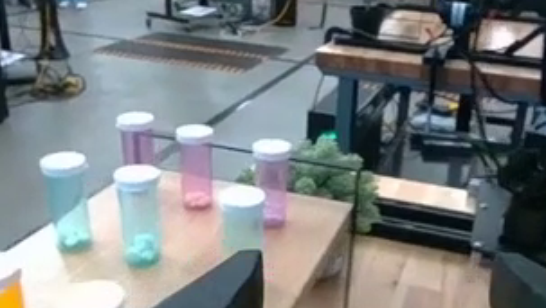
distant one of the surface at (379,56), the surface at (436,285): the surface at (379,56)
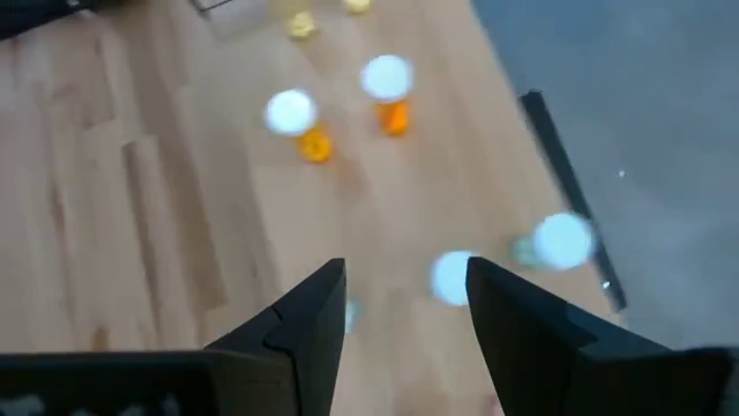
distant one of the surface at (721,313), the surface at (180,336): the surface at (721,313)
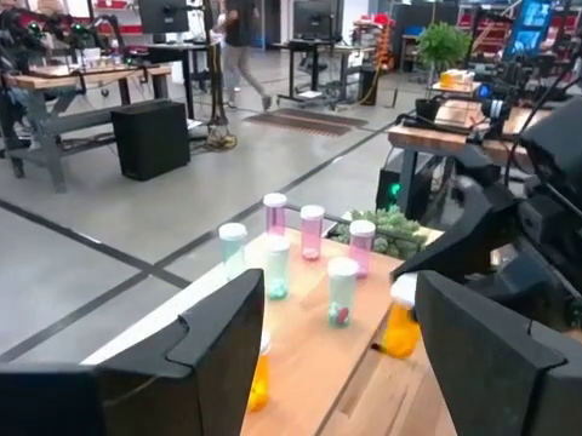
distant one of the surface at (417,162), the surface at (56,120): the surface at (56,120)
